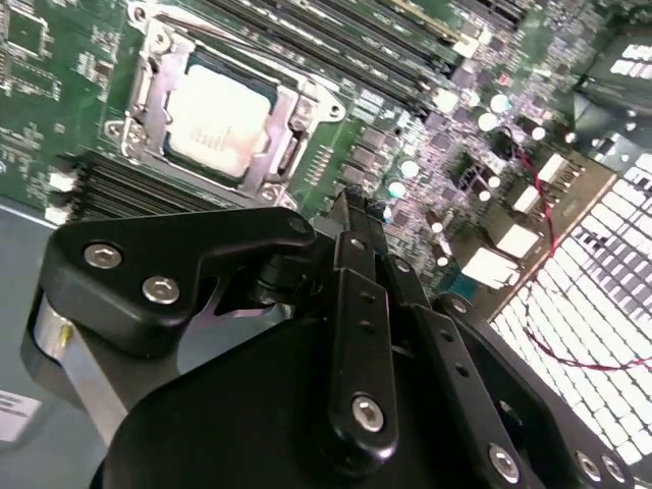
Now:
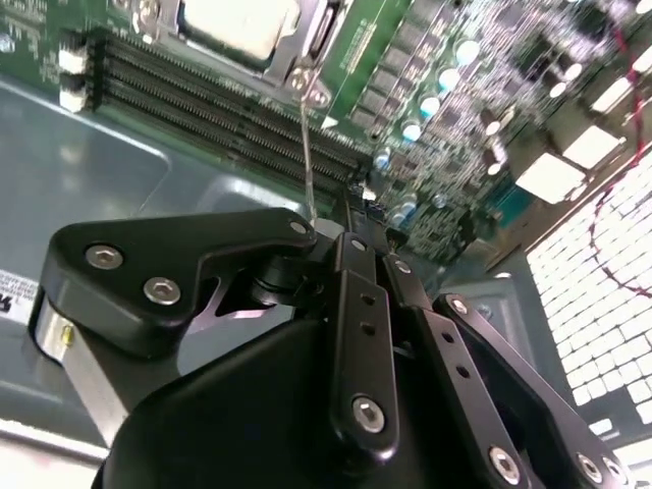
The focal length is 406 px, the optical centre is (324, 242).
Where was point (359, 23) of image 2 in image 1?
[319, 148]
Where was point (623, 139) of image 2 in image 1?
[541, 234]
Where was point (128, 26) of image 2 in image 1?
[117, 151]
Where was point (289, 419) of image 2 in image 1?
on the gripper
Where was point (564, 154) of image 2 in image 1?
[498, 246]
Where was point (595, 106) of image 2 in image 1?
[516, 207]
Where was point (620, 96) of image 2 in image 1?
[533, 200]
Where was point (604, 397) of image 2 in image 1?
hidden
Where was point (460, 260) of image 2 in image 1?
hidden
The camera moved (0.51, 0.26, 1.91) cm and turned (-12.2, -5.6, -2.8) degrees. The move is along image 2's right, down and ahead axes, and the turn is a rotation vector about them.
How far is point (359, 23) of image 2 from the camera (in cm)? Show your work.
In image 1: (319, 148)
Lens distortion: small
Without the rotation = (319, 148) rotated by (12.2, 5.6, 2.8) degrees = (367, 51)
Disparity in y = 51 − 23 = 28 px
Pixels from centre = 51 − 242 = -191 px
Depth = (focal length × move down − pixels from centre × move ahead) ÷ disparity = (406 × 0.26 − (-191) × 1.91) ÷ 28 = (105.56 − (-364.81)) ÷ 28 = 470.37 ÷ 28 = 16.8 cm
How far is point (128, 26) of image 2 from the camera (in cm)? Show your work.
In image 1: (117, 151)
Lens distortion: small
Without the rotation = (117, 151) rotated by (12.2, 5.6, 2.8) degrees = (158, 51)
Disparity in x = 158 − 128 = 30 px
Pixels from centre = 158 − 324 = -166 px
Depth = (focal length × move right − pixels from centre × move ahead) ÷ disparity = (406 × 0.51 − (-166) × 1.91) ÷ 30 = (207.06 − (-317.06)) ÷ 30 = 524.12 ÷ 30 = 17.5 cm
